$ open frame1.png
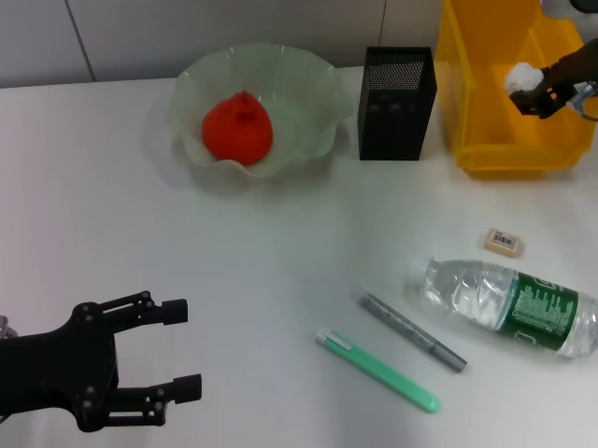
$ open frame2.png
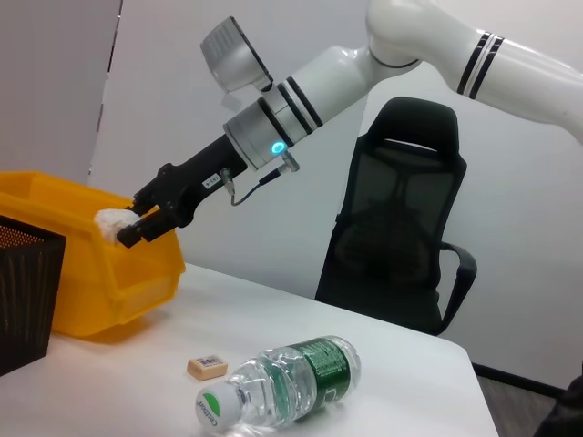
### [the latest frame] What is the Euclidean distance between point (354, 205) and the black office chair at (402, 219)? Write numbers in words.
Twenty centimetres

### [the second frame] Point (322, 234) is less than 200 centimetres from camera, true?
Yes

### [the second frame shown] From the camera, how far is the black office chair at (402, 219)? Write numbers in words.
Two hundred twenty-two centimetres

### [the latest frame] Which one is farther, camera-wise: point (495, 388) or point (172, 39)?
Point (495, 388)

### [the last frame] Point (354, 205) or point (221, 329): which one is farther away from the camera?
Point (354, 205)

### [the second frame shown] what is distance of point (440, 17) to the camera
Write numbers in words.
Forty-nine centimetres

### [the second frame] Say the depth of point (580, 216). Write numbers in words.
Two hundred forty-one centimetres

